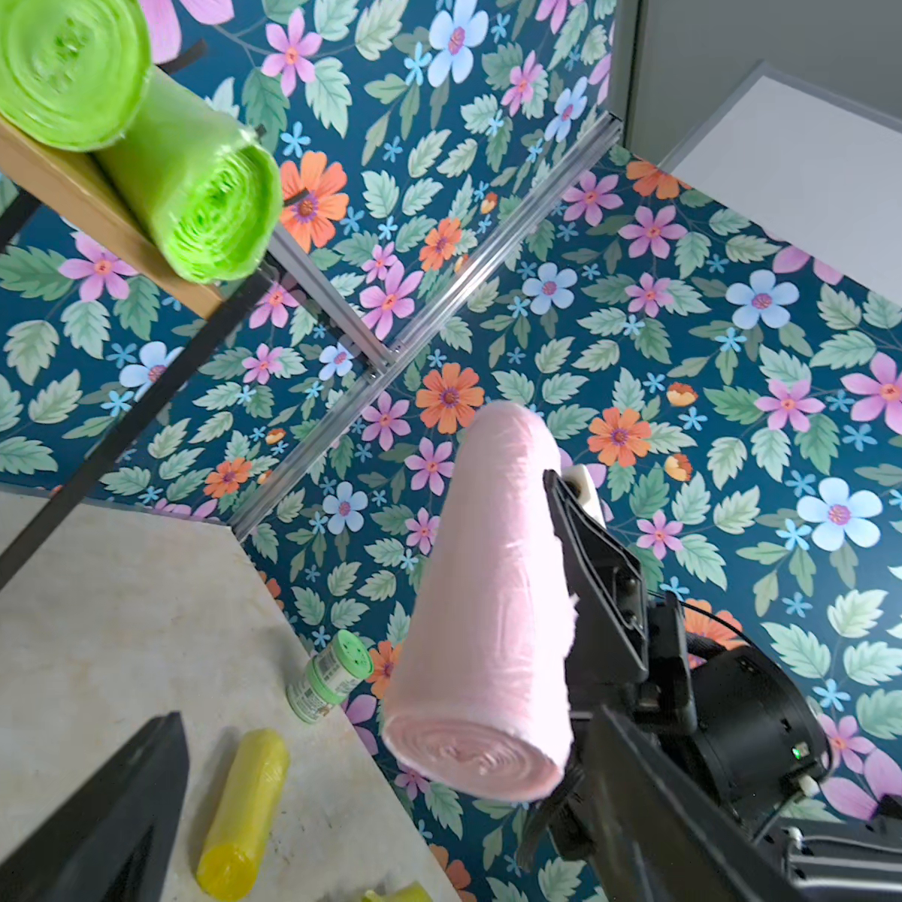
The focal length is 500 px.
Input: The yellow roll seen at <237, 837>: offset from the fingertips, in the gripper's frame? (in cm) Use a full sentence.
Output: The TCP reaches the yellow roll seen at <237, 837> after a tool-frame translation of 13.3 cm left, 37.1 cm down and 17.8 cm forward.
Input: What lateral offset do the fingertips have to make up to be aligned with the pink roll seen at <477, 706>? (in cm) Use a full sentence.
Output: The lateral offset of the pink roll seen at <477, 706> from the gripper fingertips is 2.0 cm right.
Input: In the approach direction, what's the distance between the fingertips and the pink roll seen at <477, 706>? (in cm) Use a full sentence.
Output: Depth-wise, along the approach, the pink roll seen at <477, 706> lies in front of the fingers by 2.1 cm.
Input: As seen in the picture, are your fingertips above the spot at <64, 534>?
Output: No.
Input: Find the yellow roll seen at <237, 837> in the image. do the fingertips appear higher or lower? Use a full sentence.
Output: In the image, the fingertips appear higher than the yellow roll seen at <237, 837>.
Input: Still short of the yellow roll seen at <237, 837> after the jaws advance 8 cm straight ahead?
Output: Yes
